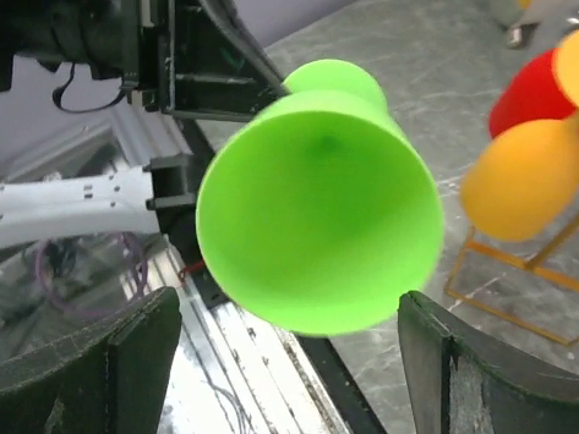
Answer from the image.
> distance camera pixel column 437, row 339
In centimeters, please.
Around 10.4 centimeters.
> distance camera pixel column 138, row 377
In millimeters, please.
Depth: 114 millimeters.
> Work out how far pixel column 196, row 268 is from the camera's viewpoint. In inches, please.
Its depth is about 24.7 inches.
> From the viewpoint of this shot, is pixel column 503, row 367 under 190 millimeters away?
yes
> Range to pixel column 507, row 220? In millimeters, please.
Around 384 millimeters.
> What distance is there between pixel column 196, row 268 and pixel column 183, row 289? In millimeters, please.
Straight line: 34 millimeters.
